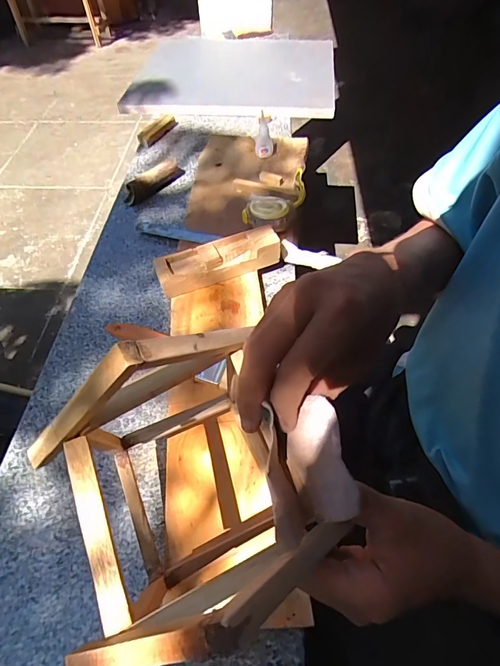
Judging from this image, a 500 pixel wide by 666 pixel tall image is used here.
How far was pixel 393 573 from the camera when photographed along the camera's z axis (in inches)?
7.90

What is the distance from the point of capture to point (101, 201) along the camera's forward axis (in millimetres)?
2136

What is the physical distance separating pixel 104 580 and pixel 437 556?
0.588 feet

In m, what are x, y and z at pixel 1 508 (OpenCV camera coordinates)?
(-0.234, 0.165, 0.361)

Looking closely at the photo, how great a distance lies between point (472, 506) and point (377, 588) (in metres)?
0.162

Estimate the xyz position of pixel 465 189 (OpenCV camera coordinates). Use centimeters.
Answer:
(16.7, -11.2, 29.8)

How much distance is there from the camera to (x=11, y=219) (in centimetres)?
211.2

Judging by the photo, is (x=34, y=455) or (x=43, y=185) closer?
(x=34, y=455)

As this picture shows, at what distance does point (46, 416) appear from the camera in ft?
1.356

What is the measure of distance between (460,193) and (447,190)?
1.1 centimetres

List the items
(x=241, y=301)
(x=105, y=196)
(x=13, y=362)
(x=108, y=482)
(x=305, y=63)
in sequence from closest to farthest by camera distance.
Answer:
(x=108, y=482)
(x=241, y=301)
(x=305, y=63)
(x=13, y=362)
(x=105, y=196)

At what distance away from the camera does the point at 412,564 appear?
0.205 m

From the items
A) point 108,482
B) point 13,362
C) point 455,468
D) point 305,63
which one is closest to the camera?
point 455,468

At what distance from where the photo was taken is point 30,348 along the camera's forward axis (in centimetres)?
157.6

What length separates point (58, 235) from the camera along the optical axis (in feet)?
6.566

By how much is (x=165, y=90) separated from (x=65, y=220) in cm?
148.1

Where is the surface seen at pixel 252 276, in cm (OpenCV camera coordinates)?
(0.3, -7.4, 50.3)

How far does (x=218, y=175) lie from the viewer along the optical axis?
66.3 centimetres

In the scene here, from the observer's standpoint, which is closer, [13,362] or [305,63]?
[305,63]

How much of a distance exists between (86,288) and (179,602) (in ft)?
1.420

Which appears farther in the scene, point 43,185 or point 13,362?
point 43,185

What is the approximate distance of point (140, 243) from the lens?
577 millimetres

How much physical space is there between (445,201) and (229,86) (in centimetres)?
95.0
